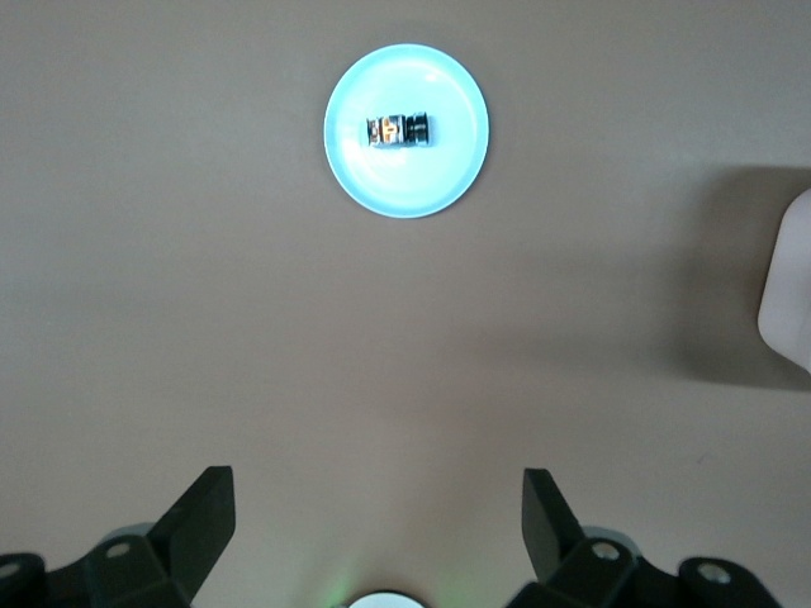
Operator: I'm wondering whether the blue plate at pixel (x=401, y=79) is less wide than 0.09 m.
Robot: No
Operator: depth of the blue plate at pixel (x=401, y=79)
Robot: 0.545 m
